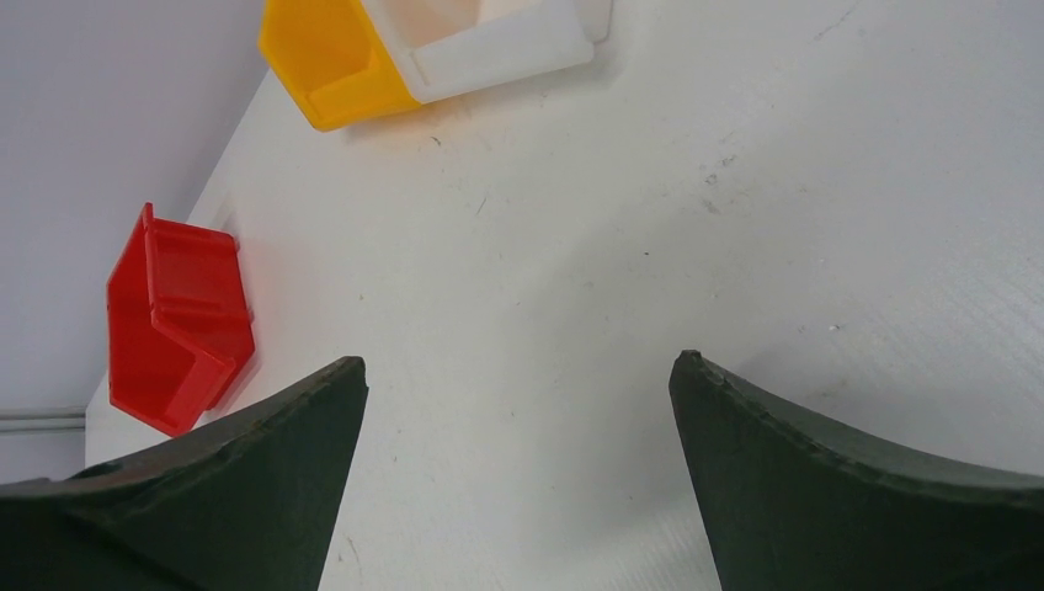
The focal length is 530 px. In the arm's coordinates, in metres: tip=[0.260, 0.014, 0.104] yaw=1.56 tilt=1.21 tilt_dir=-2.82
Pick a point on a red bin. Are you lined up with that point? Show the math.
Red bin: at (179, 314)
Where the gripper would land, going straight down: (668, 378)
Error right in the picture ≈ -0.384 m
Error up in the picture ≈ 0.063 m
Picture right, in the arm's axes = (cos(yaw), sin(yaw)) = (cos(1.56), sin(1.56)) = (0.011, 1.000)
Picture up, in the arm's axes = (-sin(yaw), cos(yaw)) = (-1.000, 0.011)
Move = error right × picture right + error up × picture up = -0.384 × (0.011, 1.000) + 0.063 × (-1.000, 0.011) = (-0.067, -0.383) m
Target = tip + move = (0.260, 0.014) + (-0.067, -0.383) = (0.193, -0.369) m
Length of the move = √((-0.067)² + (-0.383)²) = 0.389 m
Lined up (within 0.02 m)? 0.389 ≥ 0.02, so no
